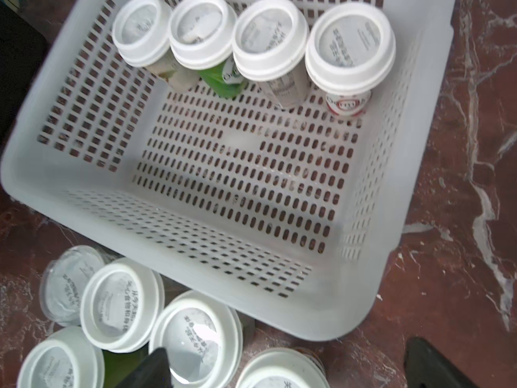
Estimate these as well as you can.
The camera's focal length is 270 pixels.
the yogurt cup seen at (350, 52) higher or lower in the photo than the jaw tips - Higher.
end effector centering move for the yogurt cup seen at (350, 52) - 2 inches right, then 4 inches up.
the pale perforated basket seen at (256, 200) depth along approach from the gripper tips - 8 inches.
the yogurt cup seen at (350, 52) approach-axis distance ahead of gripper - 7 inches.
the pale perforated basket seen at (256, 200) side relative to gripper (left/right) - Left.
